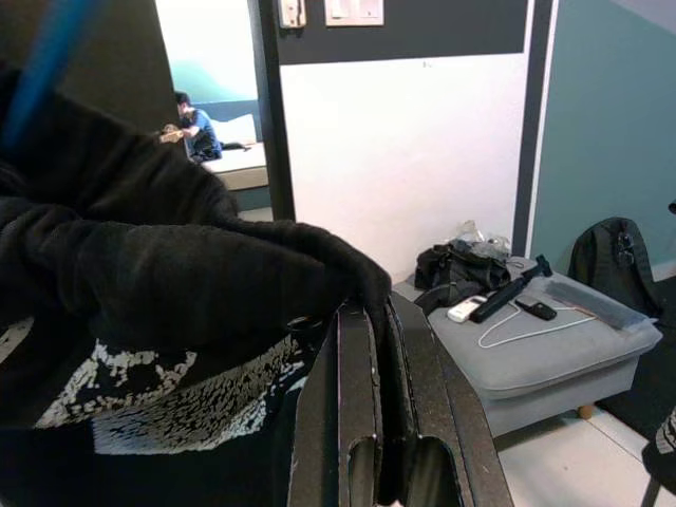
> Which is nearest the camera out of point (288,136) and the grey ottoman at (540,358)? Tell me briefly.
That's the grey ottoman at (540,358).
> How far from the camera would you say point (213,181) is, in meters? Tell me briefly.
Somewhere near 0.165 meters.
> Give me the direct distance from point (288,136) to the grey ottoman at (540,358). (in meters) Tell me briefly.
Roughly 0.791 meters in a straight line.
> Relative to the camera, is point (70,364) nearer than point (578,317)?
yes
